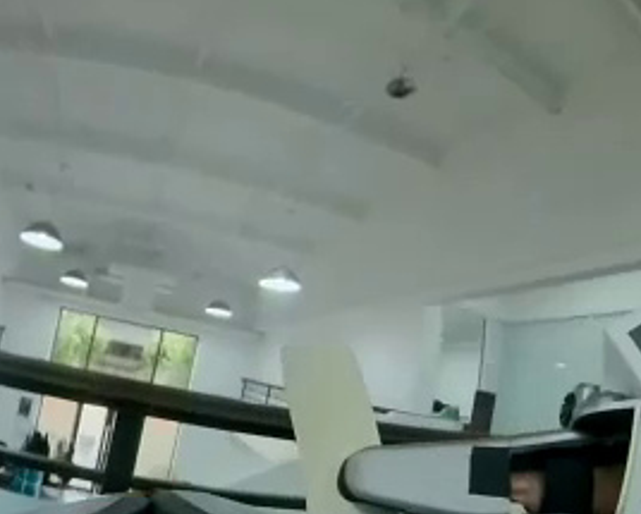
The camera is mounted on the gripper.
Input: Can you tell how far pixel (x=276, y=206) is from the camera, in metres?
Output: 5.34
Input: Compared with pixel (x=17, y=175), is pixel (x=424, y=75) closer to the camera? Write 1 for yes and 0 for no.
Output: 1
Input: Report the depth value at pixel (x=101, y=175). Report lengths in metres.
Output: 4.46
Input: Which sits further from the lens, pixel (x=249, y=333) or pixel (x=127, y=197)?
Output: pixel (x=249, y=333)
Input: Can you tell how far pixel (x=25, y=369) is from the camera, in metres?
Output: 0.56
